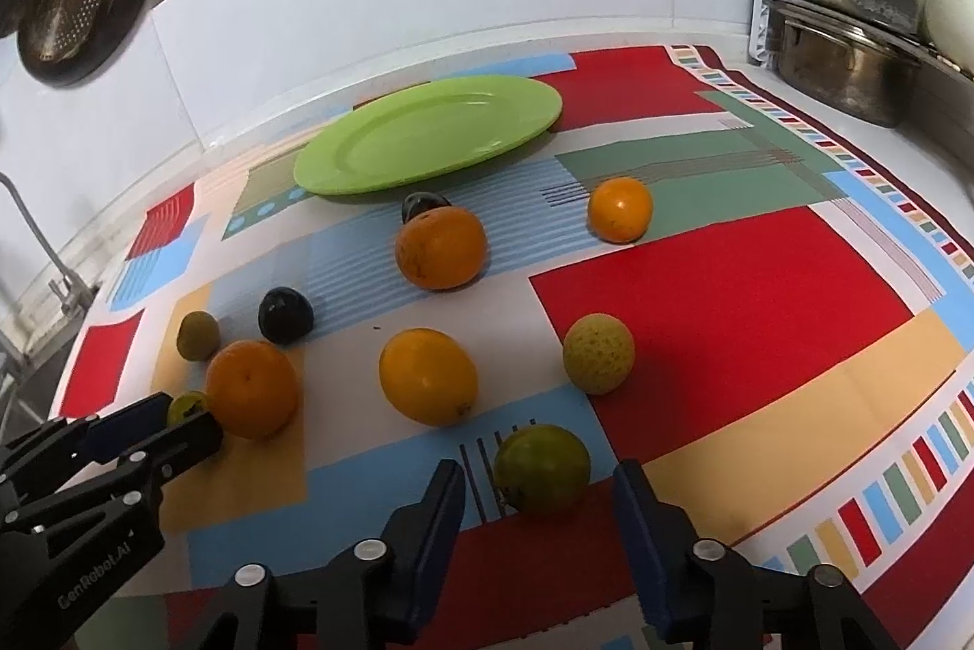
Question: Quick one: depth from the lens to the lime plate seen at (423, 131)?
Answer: Approximately 29.9 cm.

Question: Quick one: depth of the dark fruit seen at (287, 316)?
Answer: Approximately 16.8 cm.

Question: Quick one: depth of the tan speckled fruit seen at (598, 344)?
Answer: Approximately 13.6 cm.

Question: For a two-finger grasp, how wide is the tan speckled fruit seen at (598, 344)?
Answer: Approximately 2.4 cm.

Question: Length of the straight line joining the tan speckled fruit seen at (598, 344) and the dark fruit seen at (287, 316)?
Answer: Approximately 13.9 cm.

